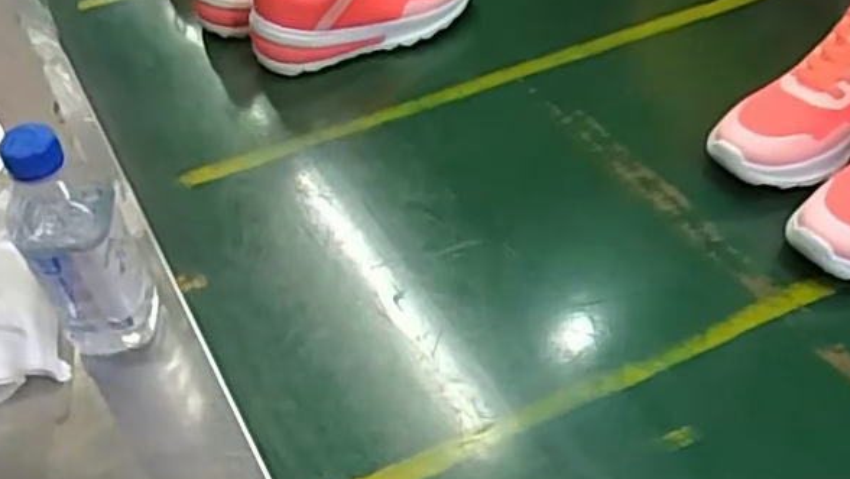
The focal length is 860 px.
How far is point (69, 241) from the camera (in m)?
0.51
